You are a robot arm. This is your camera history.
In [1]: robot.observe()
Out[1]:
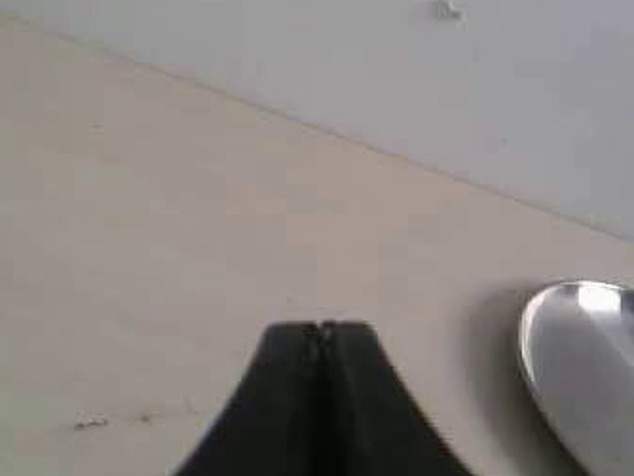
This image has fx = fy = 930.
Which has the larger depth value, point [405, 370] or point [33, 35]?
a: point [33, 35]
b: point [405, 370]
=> a
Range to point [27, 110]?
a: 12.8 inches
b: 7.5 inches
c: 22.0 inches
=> c
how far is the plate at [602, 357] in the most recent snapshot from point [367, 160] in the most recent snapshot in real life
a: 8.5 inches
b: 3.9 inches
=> a
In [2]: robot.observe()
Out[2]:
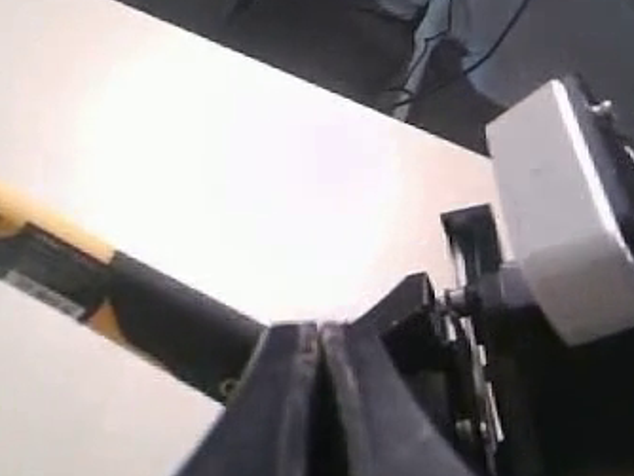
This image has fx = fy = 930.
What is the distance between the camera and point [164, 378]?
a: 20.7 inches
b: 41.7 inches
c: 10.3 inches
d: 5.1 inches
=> a
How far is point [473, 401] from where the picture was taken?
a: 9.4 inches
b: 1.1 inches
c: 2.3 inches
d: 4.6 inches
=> a
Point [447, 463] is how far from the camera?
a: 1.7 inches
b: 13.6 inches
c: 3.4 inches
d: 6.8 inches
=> c
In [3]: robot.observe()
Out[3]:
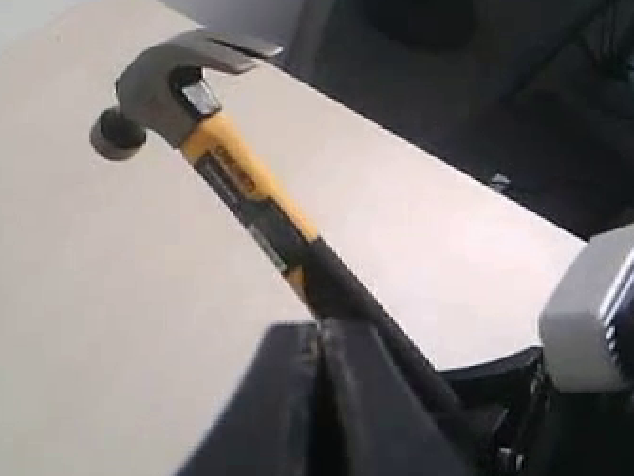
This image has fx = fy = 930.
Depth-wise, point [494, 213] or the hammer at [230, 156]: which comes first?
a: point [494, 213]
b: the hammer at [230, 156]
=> b
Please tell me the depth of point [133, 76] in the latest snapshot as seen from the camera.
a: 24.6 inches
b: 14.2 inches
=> b
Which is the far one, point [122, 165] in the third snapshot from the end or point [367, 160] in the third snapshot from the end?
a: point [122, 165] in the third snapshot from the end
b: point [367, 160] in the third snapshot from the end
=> b
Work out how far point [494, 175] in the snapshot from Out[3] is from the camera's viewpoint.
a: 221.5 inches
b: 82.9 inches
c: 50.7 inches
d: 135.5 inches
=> c
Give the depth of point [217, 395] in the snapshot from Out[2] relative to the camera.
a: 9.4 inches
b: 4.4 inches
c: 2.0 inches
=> a
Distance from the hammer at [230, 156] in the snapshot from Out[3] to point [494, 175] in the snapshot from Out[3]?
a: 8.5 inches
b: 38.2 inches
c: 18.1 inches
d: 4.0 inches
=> b
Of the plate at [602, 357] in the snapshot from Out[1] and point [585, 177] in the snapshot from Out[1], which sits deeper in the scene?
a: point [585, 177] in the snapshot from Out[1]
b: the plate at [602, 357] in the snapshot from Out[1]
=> a
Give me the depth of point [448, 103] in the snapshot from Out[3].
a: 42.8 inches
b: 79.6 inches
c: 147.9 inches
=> b
